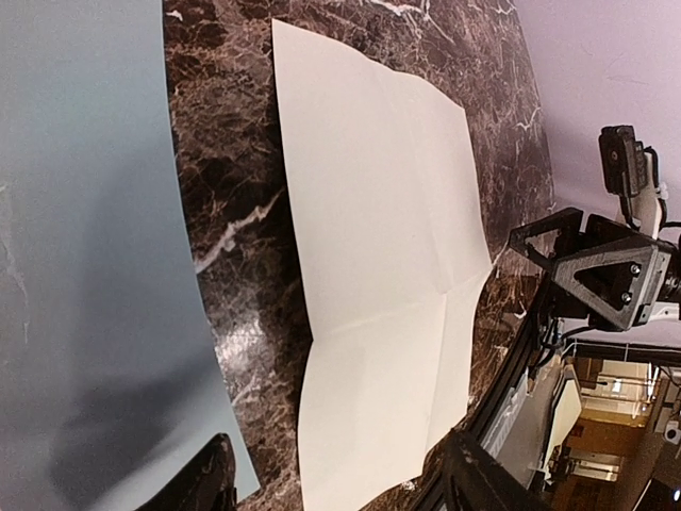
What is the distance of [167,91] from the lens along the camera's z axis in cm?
10.2

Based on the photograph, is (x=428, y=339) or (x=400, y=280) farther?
(x=428, y=339)

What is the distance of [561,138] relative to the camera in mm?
550

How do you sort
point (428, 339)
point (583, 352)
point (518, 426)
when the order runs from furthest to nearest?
point (583, 352), point (518, 426), point (428, 339)

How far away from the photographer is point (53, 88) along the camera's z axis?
0.242 ft

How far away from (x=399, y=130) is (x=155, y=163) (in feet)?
0.444

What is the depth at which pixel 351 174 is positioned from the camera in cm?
16.2

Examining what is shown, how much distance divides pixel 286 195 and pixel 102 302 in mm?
78

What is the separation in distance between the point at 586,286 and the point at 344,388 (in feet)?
0.641

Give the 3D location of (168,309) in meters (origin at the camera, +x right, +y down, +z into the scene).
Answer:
(-0.050, 0.016, 0.104)

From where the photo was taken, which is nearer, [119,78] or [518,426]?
[119,78]

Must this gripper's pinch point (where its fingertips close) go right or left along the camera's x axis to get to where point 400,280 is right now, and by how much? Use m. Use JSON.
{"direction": "right", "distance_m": 0.033}

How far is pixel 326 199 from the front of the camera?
0.151 metres

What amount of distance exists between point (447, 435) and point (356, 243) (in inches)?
7.65

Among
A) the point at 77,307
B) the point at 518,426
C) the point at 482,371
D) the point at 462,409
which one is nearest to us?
the point at 77,307

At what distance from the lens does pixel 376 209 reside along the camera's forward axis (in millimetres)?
173

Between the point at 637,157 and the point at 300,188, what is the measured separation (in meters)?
0.251

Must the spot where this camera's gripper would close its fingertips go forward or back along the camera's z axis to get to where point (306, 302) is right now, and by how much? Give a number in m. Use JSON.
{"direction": "forward", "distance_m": 0.052}

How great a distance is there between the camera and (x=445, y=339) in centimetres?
23.6

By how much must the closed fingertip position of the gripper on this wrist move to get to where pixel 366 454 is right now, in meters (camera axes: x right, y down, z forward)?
(0.017, 0.053, 0.087)

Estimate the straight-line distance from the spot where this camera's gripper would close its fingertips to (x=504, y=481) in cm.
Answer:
4.7

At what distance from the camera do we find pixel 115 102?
0.289 feet

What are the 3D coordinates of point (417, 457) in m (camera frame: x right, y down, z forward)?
(0.059, 0.137, 0.221)

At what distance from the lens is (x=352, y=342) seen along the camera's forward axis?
16.4 cm

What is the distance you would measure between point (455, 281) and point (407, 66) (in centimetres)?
14.6

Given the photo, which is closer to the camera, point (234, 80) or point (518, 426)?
point (234, 80)

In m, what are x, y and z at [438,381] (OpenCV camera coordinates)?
(0.074, 0.085, 0.234)
